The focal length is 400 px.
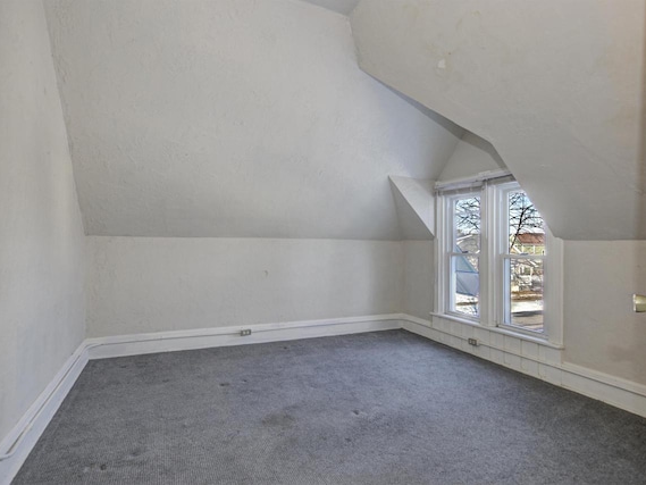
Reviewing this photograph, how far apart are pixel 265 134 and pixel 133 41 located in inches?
44.0

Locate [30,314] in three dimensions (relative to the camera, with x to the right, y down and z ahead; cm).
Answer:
(-153, 37, 213)

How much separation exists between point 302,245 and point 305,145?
1.32 metres

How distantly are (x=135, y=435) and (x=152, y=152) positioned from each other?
2.08 m

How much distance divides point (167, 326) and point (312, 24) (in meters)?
2.99

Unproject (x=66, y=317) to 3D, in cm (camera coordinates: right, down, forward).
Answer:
(-186, 54, 295)

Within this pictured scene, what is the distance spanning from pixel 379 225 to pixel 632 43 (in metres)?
3.05

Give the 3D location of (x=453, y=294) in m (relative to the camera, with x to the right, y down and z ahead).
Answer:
(1.38, 0.55, 4.17)

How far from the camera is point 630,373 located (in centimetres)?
251

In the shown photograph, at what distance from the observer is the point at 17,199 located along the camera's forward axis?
195cm

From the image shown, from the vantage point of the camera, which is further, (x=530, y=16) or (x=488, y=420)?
(x=488, y=420)

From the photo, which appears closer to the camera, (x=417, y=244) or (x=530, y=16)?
(x=530, y=16)

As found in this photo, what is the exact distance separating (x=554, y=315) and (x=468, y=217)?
133cm

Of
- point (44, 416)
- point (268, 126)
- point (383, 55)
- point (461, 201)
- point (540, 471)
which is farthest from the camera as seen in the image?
point (461, 201)

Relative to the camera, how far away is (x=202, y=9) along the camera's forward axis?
2.51m

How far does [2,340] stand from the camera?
178 cm

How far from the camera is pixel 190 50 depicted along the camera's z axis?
267 cm

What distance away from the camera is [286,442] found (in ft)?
7.14

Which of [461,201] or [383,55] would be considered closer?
[383,55]

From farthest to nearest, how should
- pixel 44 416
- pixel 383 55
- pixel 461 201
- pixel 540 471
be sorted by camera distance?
pixel 461 201, pixel 383 55, pixel 44 416, pixel 540 471

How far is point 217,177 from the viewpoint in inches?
141

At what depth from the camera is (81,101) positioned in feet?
9.22

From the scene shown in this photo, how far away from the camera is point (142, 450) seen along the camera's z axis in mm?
2110
